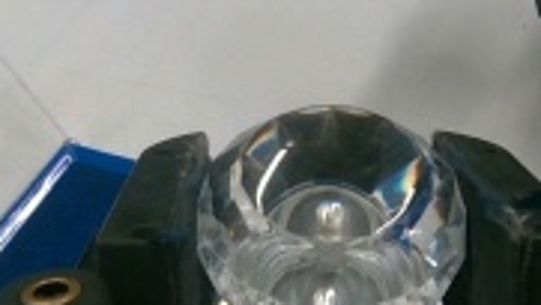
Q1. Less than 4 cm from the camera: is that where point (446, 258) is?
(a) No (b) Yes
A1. a

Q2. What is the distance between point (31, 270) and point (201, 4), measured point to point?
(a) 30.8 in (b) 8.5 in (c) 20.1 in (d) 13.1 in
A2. b

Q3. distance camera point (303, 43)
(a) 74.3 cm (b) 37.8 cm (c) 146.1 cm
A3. b

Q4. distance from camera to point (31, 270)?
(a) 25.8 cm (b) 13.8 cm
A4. a

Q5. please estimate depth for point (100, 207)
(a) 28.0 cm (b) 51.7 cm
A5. a

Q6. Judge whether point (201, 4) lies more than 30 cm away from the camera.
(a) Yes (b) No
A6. a

